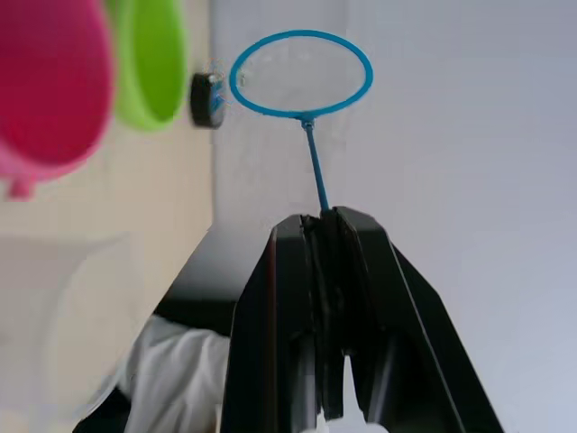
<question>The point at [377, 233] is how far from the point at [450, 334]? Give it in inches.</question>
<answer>0.9 in.</answer>
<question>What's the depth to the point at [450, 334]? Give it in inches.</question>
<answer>2.4 in.</answer>
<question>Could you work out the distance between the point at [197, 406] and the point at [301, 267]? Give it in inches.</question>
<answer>30.4 in.</answer>
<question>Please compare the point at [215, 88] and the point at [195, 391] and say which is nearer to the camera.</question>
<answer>The point at [215, 88].</answer>
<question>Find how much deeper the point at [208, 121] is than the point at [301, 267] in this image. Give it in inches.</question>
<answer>20.7 in.</answer>
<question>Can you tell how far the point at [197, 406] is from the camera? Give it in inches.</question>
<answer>28.0 in.</answer>
